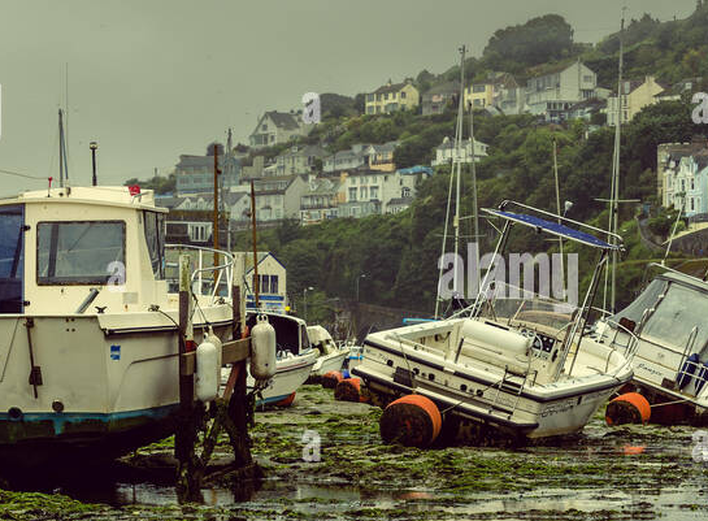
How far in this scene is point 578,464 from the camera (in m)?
23.3

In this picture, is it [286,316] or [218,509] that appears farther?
[286,316]

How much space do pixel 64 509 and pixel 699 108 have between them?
137 feet

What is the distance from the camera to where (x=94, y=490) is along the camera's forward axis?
19349mm

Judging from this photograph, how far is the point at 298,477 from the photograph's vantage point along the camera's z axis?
68.4ft

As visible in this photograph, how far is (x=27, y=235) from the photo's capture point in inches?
778

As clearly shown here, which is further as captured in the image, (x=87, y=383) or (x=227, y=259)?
(x=227, y=259)

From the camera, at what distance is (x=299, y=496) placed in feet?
60.8

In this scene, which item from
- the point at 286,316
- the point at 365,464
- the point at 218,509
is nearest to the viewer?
the point at 218,509

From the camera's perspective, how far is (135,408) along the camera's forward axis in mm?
18112

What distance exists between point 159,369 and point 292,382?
17.8 metres

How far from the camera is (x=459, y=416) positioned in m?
24.9

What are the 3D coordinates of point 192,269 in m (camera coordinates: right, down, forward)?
(-2.20, 0.13, 21.84)

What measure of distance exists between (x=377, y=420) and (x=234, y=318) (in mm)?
12041

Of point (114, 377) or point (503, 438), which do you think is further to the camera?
point (503, 438)

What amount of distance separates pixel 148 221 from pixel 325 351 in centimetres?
3082

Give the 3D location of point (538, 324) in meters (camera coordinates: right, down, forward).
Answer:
(3.16, 1.09, 26.63)

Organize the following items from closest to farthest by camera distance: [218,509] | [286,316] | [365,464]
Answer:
[218,509] < [365,464] < [286,316]

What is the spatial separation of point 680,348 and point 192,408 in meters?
16.7

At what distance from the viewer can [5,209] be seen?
20.0m

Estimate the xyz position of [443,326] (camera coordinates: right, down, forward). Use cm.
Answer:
(151, 111, 2624)

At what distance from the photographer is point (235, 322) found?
69.2ft

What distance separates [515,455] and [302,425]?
825 cm
